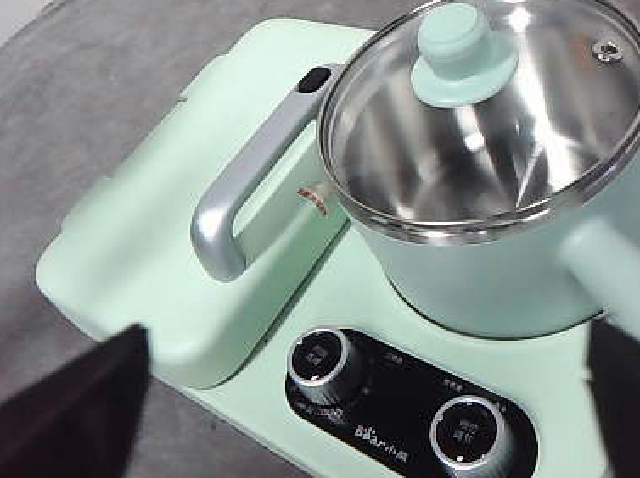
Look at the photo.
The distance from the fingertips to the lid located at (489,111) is 22 cm.
